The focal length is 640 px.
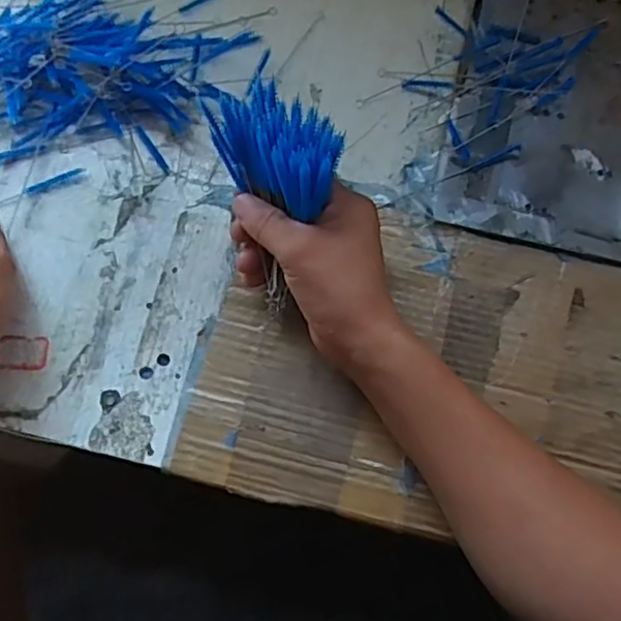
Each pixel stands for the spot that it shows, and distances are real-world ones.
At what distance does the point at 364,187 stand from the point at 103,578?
397mm

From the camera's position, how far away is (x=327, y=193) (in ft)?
1.25

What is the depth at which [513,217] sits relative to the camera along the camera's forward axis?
45.7 cm

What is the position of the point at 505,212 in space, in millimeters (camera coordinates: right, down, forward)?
(145, -73, 458)

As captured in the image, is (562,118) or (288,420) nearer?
(288,420)

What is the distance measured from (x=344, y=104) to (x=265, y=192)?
0.14 metres

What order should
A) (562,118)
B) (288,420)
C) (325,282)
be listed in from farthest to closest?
(562,118) > (288,420) > (325,282)

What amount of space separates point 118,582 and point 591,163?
0.52 m

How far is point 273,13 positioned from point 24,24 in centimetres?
19.0

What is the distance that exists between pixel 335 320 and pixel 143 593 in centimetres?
32.6

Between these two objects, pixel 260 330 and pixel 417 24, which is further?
pixel 417 24

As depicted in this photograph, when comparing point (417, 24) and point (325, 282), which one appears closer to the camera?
point (325, 282)

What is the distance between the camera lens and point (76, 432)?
0.44 m

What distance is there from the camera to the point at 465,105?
19.13 inches

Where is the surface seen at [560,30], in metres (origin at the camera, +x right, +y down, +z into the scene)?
(0.205, -0.228, 0.501)

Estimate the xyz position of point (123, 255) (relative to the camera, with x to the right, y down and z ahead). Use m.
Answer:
(-0.134, -0.041, 0.476)

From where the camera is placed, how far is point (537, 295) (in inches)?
17.46

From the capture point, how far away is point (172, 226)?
48.1 centimetres

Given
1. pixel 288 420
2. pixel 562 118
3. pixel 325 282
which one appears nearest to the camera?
pixel 325 282

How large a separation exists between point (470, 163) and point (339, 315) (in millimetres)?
179

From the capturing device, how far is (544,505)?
34.9 cm

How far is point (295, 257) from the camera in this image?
1.237ft

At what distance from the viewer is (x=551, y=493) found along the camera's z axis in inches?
13.79
